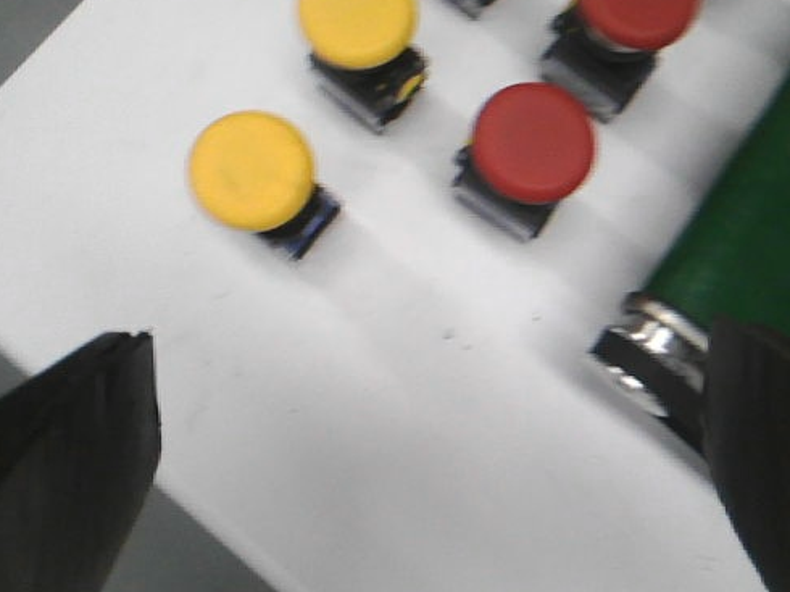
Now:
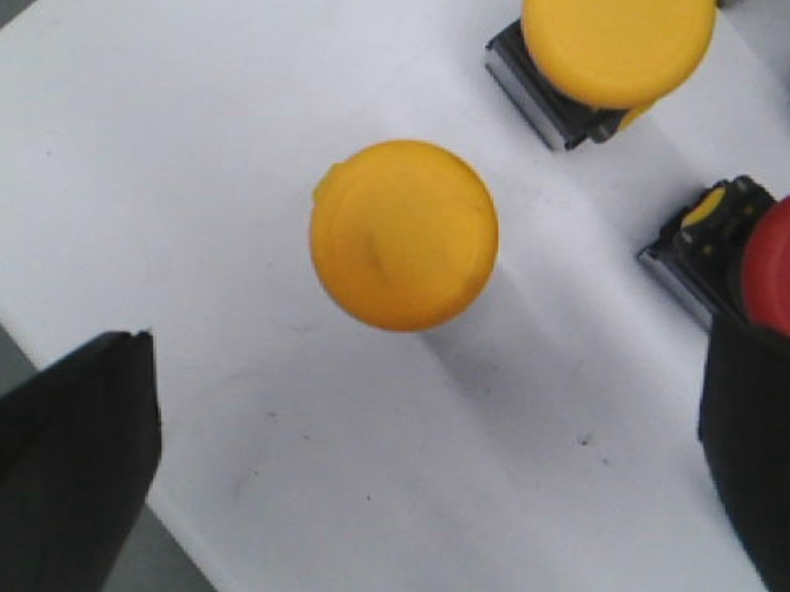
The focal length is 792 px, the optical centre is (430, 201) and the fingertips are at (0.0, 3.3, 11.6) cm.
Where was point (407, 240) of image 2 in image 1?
[252, 169]
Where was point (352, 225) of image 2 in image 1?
[214, 167]
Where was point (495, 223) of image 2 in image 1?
[309, 153]
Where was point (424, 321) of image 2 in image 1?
[273, 219]
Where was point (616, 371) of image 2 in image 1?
[459, 280]
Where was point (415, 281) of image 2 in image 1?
[260, 194]
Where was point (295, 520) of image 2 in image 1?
[240, 438]
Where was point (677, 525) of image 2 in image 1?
[530, 384]
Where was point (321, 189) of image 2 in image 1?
[193, 148]
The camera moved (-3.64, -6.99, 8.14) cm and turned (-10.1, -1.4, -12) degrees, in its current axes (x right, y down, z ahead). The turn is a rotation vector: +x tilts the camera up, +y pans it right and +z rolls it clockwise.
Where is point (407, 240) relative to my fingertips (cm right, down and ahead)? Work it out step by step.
Match in image 1: (252, 169)
Lens distortion: small
With the camera's turn undone = (252, 169) rotated by (10.1, 1.4, 12) degrees = (293, -7)
Parallax in y = -7 - 240 = -247 px
Pixels from centre = -7 - 201 = -208 px
Depth = (focal length * move down - pixels from centre * move ahead) / parallax = (792 * (-6.99) - (-208) * 8.14) / (-247) = (-5536.08 - (-1693.12)) / (-247) = -3842.96 / (-247) = 15.6 cm
Right of the camera = (x - centre x) * depth / focal length = (407 - 430) * 15.6 / 792 = -0.5 cm
Down from the camera = (y - centre y) * depth / focal length = (240 - 201) * 15.6 / 792 = 0.8 cm
Offset = (right, down, depth) - fingertips = (-0.5, 0.8, 15.6) - (0.0, 3.3, 11.6) = (-0.5, -2.5, 4.0) cm
Between the fingers? no
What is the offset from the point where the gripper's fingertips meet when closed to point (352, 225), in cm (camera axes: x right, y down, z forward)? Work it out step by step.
Match in image 1: (214, 167)
Lens distortion: small
With the camera's turn undone = (214, 167) rotated by (10.1, 1.4, 12) degrees = (256, -17)
Parallax in y = -17 - 225 = -242 px
Pixels from centre = -17 - 201 = -218 px
Depth = (focal length * move down - pixels from centre * move ahead) / parallax = (792 * (-6.99) - (-218) * 8.14) / (-242) = (-5536.08 - (-1774.52)) / (-242) = -3761.56 / (-242) = 15.5 cm
Right of the camera = (x - centre x) * depth / focal length = (352 - 430) * 15.5 / 792 = -1.5 cm
Down from the camera = (y - centre y) * depth / focal length = (225 - 201) * 15.5 / 792 = 0.5 cm
Offset = (right, down, depth) - fingertips = (-1.5, 0.5, 15.5) - (0.0, 3.3, 11.6) = (-1.5, -2.8, 3.9) cm
Between the fingers? no
